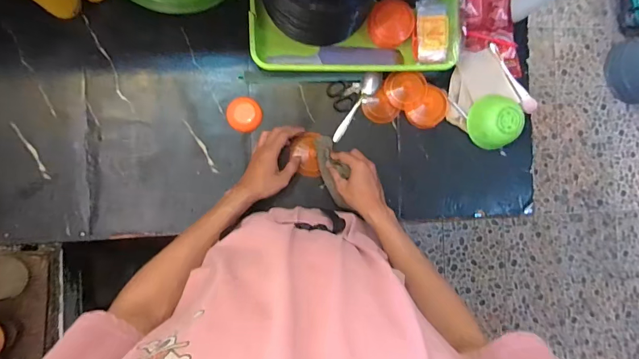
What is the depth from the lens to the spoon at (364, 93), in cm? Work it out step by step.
Edges: (374, 72), (337, 142)
Real size across the line of sight ~ 15.6 cm
Apparent size = sqrt((374 - 337)**2 + (142 - 72)**2) = 79 px
Focal length ~ 350 px
Depth = focal length * real size / apparent size = 350 * 15.6 / 79 = 69.1 cm
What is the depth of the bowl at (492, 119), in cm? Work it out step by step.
Edges: (465, 122), (525, 122)
Real size across the line of sight ~ 12.0 cm
Apparent size = 525 - 465 = 60 px
Depth = focal length * real size / apparent size = 350 * 12.0 / 60 = 70.0 cm
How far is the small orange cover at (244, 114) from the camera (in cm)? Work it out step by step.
Edges: (225, 114), (262, 114)
Real size across the line of sight ~ 7.2 cm
Apparent size = 262 - 225 = 37 px
Depth = focal length * real size / apparent size = 350 * 7.2 / 37 = 68.1 cm
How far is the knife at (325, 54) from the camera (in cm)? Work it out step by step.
Edges: (268, 56), (403, 58)
Real size across the line of sight ~ 26.4 cm
Apparent size = sqrt((403 - 268)**2 + (58 - 56)**2) = 135 px
Depth = focal length * real size / apparent size = 350 * 26.4 / 135 = 68.4 cm
